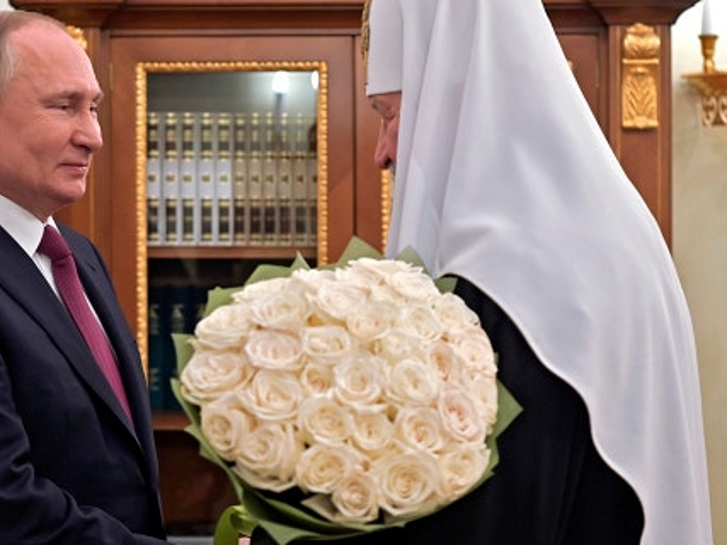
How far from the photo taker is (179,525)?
141 inches

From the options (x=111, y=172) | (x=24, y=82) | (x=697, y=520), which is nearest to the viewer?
(x=697, y=520)

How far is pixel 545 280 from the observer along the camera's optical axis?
4.75 ft

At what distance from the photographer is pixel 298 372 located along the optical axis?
128cm

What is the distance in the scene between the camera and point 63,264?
2.00m

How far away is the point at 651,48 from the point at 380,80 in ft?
6.47

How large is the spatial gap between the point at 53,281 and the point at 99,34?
1.64 metres

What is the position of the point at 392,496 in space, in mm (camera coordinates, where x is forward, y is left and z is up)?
(1231, -26, -201)

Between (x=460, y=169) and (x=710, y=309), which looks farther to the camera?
(x=710, y=309)

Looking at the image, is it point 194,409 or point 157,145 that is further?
point 157,145

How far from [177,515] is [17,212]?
180 centimetres

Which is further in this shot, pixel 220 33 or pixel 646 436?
pixel 220 33

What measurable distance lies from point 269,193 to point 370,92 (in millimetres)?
1890

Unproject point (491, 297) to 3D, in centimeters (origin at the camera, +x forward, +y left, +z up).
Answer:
(144, -13, -3)

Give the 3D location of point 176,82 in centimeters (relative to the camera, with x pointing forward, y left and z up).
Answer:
(356, 49, 50)

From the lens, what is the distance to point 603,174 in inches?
60.3

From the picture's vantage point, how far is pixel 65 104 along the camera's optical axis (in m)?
1.96

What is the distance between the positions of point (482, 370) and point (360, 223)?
7.46 feet

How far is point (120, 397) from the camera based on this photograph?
1.99 m

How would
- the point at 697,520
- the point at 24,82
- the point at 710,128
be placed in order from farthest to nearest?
the point at 710,128 → the point at 24,82 → the point at 697,520

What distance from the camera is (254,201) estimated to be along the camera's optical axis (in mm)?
3601

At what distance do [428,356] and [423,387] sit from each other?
0.12 feet

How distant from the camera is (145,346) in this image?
3.56 m
